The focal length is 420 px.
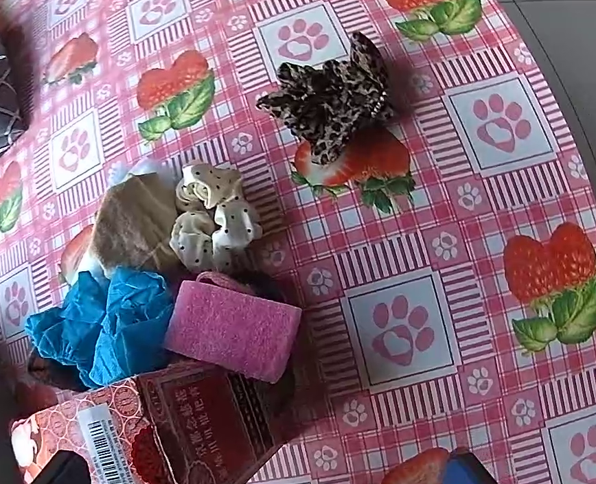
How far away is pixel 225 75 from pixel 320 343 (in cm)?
24.1

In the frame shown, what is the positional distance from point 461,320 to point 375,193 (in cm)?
10.8

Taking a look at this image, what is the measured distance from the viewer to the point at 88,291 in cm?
28.2

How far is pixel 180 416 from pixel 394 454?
0.17 m

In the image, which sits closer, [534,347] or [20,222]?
[534,347]

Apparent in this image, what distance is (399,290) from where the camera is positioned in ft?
0.95

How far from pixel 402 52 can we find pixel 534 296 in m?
0.21

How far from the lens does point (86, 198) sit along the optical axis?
37.2 centimetres

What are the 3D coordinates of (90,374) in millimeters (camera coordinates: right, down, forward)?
(-141, 86, 252)

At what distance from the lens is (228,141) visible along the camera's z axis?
0.34m

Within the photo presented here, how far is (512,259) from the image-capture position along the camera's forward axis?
273 mm

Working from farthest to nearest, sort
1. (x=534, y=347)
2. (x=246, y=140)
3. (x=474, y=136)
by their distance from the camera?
(x=246, y=140)
(x=474, y=136)
(x=534, y=347)

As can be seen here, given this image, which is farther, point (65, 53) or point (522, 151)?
point (65, 53)

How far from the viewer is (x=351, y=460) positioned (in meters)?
0.28

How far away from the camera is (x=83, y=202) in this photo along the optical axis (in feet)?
1.22

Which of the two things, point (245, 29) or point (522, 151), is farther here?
point (245, 29)

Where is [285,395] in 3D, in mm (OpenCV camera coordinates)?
(-9, 112, 296)

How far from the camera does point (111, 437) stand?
0.16m

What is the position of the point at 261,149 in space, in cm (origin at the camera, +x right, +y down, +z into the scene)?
(-2.8, -7.5, 33.3)

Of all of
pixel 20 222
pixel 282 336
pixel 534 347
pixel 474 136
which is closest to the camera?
pixel 282 336

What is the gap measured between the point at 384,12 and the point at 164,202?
0.806 feet

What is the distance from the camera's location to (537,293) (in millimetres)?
265

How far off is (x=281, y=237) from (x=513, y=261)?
17.0 cm
